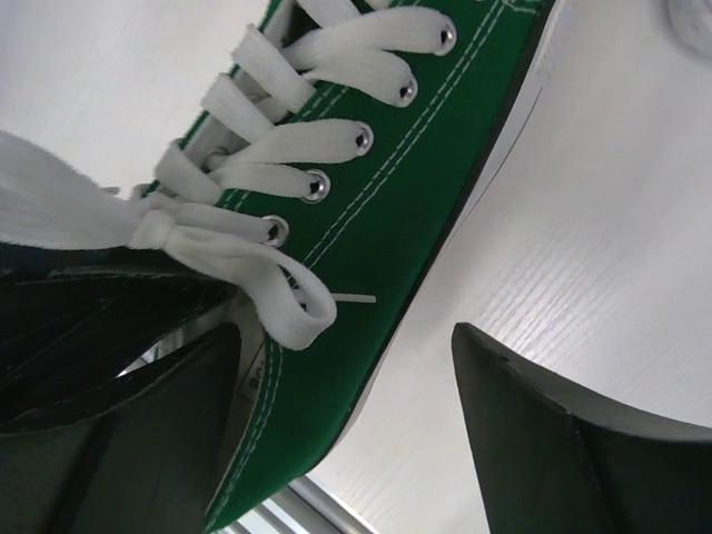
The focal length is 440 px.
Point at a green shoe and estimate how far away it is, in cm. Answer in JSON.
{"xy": [394, 132], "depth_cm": 11.6}
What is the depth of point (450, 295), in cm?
28.3
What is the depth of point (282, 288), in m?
0.092
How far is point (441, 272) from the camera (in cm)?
28.2
